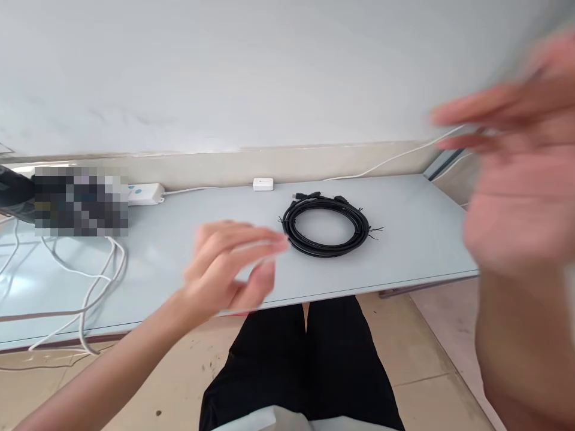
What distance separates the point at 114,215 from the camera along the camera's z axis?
427 millimetres

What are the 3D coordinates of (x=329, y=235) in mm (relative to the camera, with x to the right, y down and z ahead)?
(89, 56, 392)

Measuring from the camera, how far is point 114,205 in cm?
42.7

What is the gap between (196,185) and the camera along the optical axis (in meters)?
0.51

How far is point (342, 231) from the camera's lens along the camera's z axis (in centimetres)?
39.7

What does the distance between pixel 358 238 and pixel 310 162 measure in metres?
0.29

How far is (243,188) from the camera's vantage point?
0.53 m

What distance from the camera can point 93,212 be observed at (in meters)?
0.42

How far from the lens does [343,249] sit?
1.246 feet

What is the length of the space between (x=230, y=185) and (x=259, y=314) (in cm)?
45.8

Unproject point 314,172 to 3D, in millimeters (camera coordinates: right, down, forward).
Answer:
(76, -157, 525)

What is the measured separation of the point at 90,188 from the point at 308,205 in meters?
0.47

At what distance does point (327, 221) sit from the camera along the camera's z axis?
1.363 ft

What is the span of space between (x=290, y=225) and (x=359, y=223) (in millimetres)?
148

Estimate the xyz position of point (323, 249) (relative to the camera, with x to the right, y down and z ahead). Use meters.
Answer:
(0.073, 0.089, 0.374)

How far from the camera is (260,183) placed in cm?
50.9

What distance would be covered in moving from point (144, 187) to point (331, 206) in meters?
0.47
